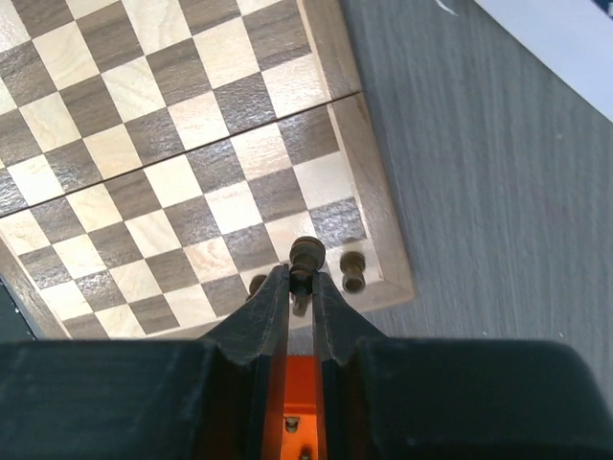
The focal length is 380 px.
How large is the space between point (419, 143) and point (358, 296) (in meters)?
0.110

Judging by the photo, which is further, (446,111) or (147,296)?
(147,296)

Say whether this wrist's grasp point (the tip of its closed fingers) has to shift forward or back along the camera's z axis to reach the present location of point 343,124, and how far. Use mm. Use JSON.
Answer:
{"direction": "forward", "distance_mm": 69}

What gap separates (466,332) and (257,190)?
197mm

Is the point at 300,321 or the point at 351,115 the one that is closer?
the point at 351,115

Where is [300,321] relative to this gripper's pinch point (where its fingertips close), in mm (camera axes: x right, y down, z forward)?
(-3, 56, 152)

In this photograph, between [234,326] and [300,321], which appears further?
[300,321]

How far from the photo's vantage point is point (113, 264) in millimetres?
267

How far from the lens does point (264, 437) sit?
7.1 cm

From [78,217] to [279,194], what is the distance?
0.141m

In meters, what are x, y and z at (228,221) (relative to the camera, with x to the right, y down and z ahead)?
(-0.052, -0.005, 0.247)

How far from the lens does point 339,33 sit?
201mm

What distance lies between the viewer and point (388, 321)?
29.5 cm

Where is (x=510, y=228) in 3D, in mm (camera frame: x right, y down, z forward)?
(141, -1, 260)

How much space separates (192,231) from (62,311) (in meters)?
0.132

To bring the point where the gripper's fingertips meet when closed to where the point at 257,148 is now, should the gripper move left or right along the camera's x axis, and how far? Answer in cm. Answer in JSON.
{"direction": "left", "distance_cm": 2.8}

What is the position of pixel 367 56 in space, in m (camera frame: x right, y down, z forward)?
(0.036, -0.106, 0.227)

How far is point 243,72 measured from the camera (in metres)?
0.212

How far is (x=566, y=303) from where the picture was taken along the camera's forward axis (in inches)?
10.91

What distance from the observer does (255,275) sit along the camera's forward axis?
261 mm

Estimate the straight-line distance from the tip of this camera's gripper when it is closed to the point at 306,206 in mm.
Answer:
95

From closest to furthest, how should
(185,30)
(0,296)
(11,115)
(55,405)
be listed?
(55,405)
(185,30)
(11,115)
(0,296)

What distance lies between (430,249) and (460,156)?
6.8cm

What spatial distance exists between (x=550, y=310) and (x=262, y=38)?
277 millimetres

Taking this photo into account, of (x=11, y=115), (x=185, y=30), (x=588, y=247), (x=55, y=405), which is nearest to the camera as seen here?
(x=55, y=405)

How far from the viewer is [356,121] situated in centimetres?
21.7

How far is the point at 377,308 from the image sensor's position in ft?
0.863
